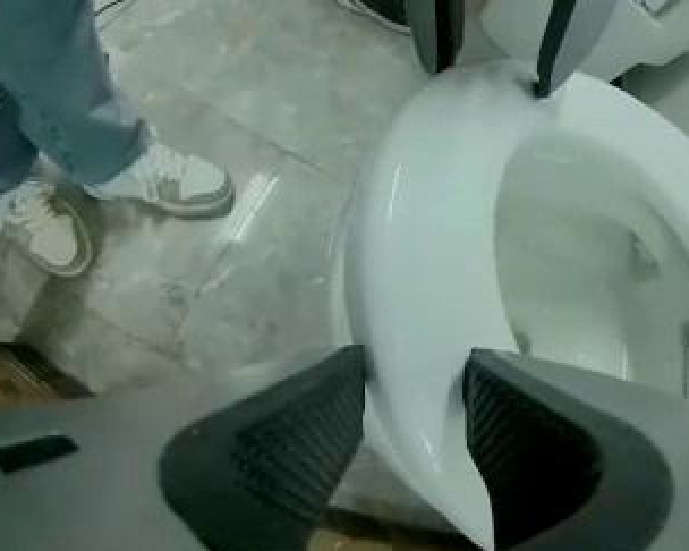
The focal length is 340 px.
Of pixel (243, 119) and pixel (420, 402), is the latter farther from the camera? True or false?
False.
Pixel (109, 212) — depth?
Approx. 55.0 centimetres.
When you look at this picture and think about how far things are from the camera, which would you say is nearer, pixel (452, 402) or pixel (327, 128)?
Pixel (452, 402).
